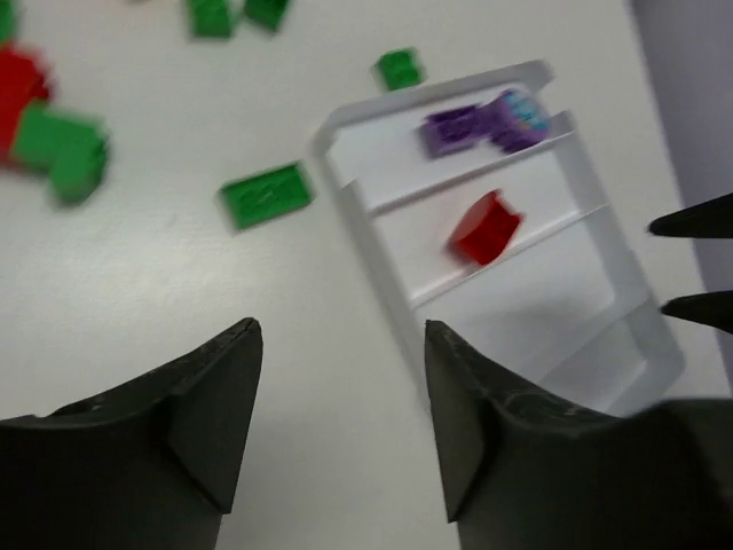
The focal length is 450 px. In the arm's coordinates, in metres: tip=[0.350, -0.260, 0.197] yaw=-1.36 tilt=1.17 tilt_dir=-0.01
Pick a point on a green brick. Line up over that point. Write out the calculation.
Green brick: at (255, 199)
Going straight down, the gripper lands at: (231, 358)
Gap right in the image ~ 0.007 m
Gap up in the image ~ 0.112 m
Image right, in the arm's axes = (cos(yaw), sin(yaw)) = (cos(-1.36), sin(-1.36)) = (0.209, -0.978)
Image up, in the arm's axes = (-sin(yaw), cos(yaw)) = (0.978, 0.209)
Move = gap right * image right + gap up * image up = 0.007 * (0.209, -0.978) + 0.112 * (0.978, 0.209) = (0.111, 0.017) m
New position = tip + move = (0.350, -0.260) + (0.111, 0.017) = (0.461, -0.243) m
Distance to move = sqrt(0.111**2 + 0.017**2) = 0.112 m
Lined up to begin with (within 0.02 m)? 0.112 >= 0.02, so no
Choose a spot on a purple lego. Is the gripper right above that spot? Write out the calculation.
Purple lego: at (515, 120)
Going straight down, the gripper lands at: (231, 358)
Gap right in the image ~ 0.234 m
Gap up in the image ~ 0.222 m
Image right, in the arm's axes = (cos(yaw), sin(yaw)) = (cos(-1.36), sin(-1.36)) = (0.209, -0.978)
Image up, in the arm's axes = (-sin(yaw), cos(yaw)) = (0.978, 0.209)
Move = gap right * image right + gap up * image up = 0.234 * (0.209, -0.978) + 0.222 * (0.978, 0.209) = (0.266, -0.182) m
New position = tip + move = (0.350, -0.260) + (0.266, -0.182) = (0.616, -0.442) m
Distance to move = sqrt(0.266**2 + (-0.182)**2) = 0.322 m
Lined up (within 0.02 m)? 0.322 >= 0.02, so no
